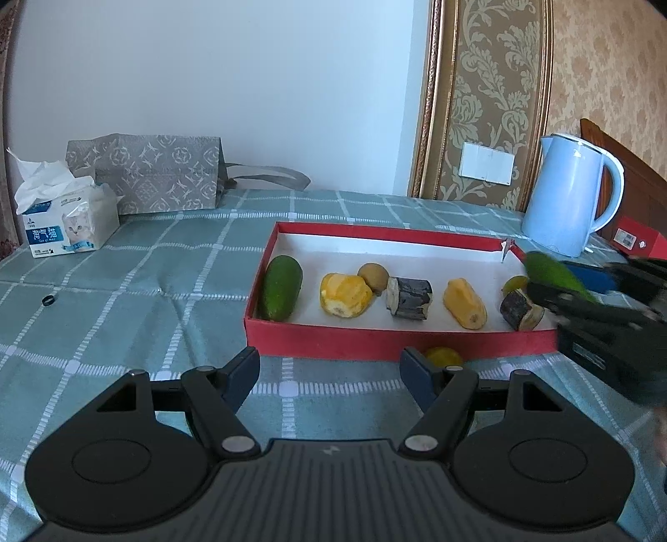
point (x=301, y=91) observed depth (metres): 0.651
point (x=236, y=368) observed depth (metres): 0.110
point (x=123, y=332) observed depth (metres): 0.217
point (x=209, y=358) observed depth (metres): 0.210
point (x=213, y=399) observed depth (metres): 0.077
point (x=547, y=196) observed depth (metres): 0.487
